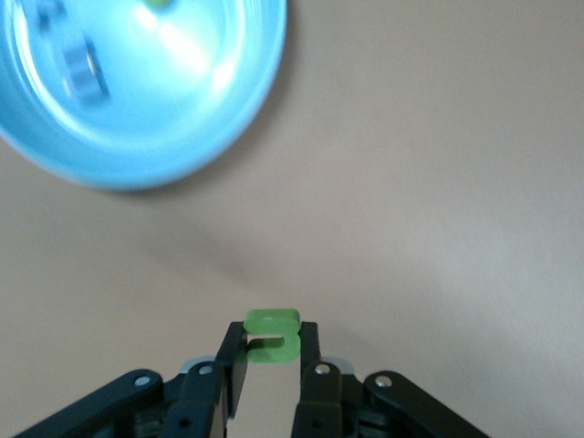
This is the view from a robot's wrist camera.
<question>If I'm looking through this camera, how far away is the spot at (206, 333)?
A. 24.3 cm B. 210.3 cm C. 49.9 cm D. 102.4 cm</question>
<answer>A</answer>
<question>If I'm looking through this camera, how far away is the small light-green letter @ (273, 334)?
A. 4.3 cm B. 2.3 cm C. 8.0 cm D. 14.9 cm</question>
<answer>D</answer>
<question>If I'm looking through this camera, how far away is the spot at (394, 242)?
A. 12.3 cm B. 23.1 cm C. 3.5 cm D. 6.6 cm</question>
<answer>B</answer>
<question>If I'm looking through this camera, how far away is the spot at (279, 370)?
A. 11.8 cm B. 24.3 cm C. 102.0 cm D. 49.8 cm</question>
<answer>B</answer>
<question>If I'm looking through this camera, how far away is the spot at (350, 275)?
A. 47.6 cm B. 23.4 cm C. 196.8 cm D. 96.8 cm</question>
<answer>B</answer>
